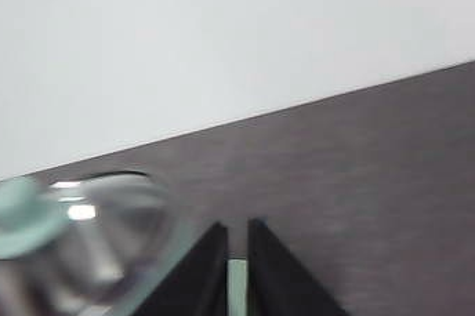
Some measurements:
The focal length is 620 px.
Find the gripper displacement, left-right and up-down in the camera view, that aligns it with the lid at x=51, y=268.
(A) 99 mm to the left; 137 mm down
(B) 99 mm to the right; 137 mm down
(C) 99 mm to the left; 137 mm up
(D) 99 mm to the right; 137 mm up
A
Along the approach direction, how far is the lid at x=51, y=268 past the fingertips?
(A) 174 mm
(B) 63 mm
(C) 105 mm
A
